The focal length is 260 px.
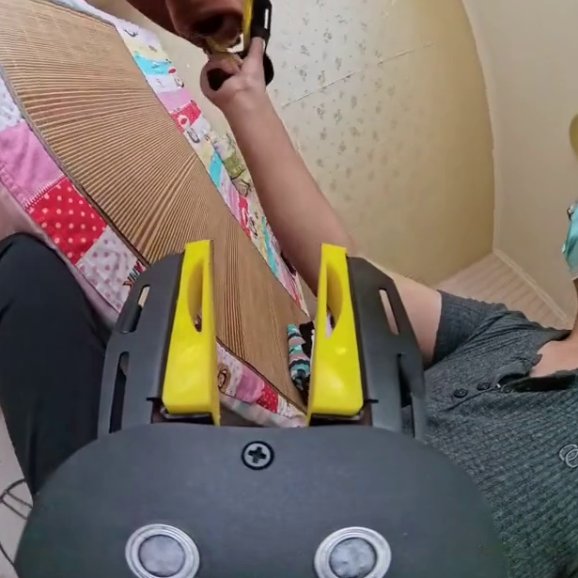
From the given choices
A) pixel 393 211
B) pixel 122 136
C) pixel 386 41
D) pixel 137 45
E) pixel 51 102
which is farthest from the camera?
pixel 393 211

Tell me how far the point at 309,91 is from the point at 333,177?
2.472ft

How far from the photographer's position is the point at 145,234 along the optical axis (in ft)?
1.687

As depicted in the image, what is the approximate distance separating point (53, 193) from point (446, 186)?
10.199 ft

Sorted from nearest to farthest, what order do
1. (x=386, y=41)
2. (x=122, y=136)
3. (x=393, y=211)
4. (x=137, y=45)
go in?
(x=122, y=136), (x=137, y=45), (x=386, y=41), (x=393, y=211)

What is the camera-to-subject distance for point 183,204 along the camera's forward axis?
0.793m

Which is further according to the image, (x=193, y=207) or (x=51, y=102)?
(x=193, y=207)

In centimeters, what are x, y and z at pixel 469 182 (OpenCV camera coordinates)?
(207.5, -111.2, 245.5)

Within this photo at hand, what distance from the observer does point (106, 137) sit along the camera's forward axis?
0.481m

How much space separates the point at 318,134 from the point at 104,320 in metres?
2.062

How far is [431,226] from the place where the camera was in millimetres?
2691

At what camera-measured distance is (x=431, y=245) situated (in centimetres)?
286.9

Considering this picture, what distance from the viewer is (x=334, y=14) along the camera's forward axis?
127.1cm

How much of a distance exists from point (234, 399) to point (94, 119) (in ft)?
2.647

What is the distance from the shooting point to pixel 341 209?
7.645ft

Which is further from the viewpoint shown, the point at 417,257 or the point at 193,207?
the point at 417,257

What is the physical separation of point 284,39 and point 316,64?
1.035 ft

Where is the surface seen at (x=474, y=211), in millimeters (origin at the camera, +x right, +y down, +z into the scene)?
(2298, -854, 2727)

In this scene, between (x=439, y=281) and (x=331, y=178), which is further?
(x=439, y=281)

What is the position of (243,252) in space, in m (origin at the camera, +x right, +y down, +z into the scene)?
(-0.214, -0.171, 1.239)

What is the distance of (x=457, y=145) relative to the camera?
7.048 ft

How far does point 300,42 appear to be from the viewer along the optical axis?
1401mm

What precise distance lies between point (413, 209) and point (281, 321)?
2.036 m
